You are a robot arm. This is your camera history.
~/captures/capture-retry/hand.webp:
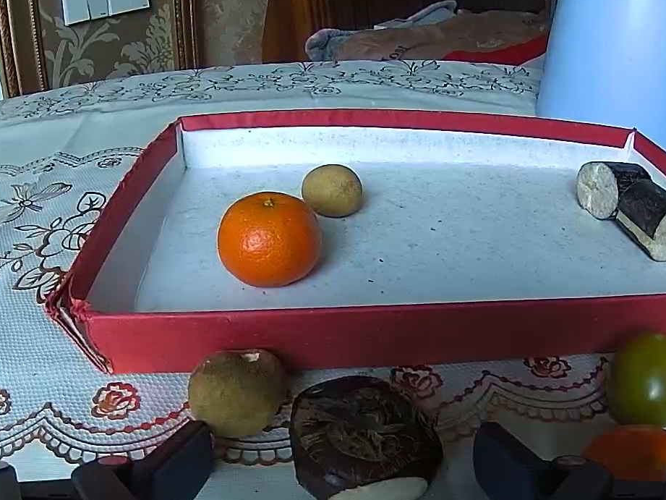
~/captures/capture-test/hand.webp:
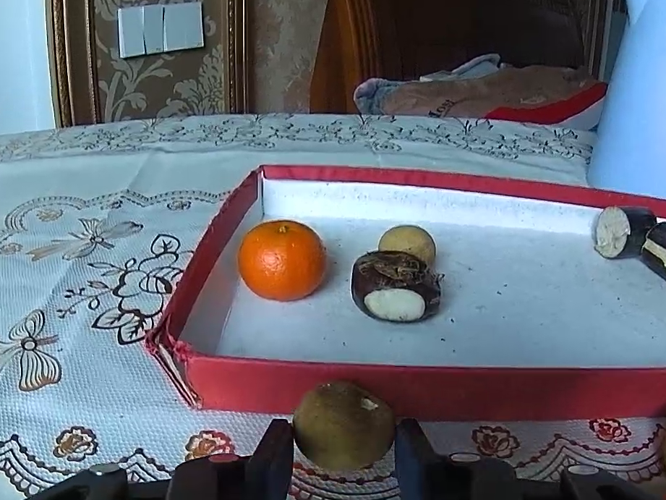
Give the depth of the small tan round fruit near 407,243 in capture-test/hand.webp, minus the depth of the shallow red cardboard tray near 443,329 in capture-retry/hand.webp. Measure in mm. 99 millimeters.
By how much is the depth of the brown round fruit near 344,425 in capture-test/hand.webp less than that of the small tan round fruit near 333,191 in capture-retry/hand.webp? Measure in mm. 120 millimeters.
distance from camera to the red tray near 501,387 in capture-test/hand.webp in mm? Roughly 188 millimeters.
